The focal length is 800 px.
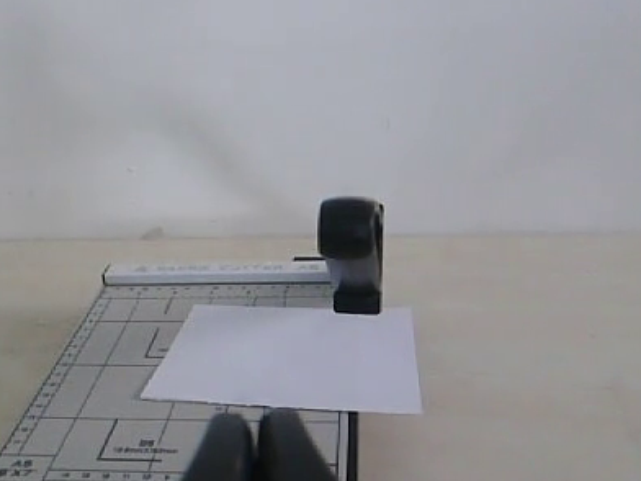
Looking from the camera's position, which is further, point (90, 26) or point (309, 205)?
point (309, 205)

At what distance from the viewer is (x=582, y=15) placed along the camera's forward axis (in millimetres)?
613

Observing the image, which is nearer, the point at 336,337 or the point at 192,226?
the point at 336,337

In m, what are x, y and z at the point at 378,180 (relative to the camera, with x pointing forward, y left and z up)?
(0.680, -0.048, 0.050)

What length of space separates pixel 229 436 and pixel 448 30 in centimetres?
56.1

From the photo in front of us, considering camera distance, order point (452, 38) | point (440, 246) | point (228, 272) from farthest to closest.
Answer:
1. point (440, 246)
2. point (452, 38)
3. point (228, 272)

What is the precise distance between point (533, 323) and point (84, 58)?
40.5 cm

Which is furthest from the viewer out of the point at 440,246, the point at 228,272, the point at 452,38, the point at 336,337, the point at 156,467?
the point at 440,246

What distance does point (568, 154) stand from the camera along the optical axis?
659 millimetres

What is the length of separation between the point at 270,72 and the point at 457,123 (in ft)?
0.504

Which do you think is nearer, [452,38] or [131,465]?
[131,465]

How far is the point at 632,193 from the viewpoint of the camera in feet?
2.197

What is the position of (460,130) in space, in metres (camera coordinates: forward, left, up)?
(0.656, -0.111, 0.088)

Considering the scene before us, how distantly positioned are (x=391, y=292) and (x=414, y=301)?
0.071 ft

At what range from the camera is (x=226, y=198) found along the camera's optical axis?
697mm

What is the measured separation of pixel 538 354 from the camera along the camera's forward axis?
524 millimetres

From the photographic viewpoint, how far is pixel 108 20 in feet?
2.088

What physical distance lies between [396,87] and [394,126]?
0.032 m

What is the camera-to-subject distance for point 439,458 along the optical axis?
0.435m

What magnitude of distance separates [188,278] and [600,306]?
0.933 ft

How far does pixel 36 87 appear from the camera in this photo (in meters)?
0.665

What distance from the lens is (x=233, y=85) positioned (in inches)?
25.71

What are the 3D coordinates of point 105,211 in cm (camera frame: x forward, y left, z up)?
(71.1, 19.3, 2.6)
